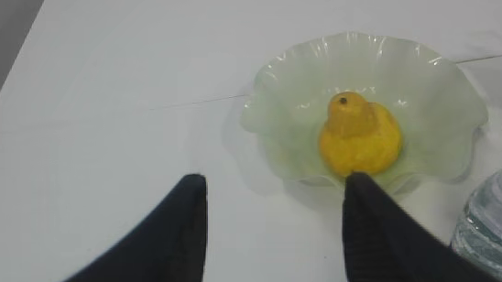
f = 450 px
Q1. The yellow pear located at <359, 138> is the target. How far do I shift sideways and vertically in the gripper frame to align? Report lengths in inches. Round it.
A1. right: 3 inches, then down: 4 inches

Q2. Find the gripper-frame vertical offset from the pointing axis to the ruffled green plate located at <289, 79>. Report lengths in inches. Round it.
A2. down: 4 inches

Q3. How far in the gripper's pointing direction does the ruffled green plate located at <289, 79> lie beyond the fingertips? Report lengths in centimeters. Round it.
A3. 35 centimeters

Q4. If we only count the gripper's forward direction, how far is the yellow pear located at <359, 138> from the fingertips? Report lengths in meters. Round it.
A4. 0.24 meters

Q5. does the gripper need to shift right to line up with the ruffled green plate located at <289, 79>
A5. yes

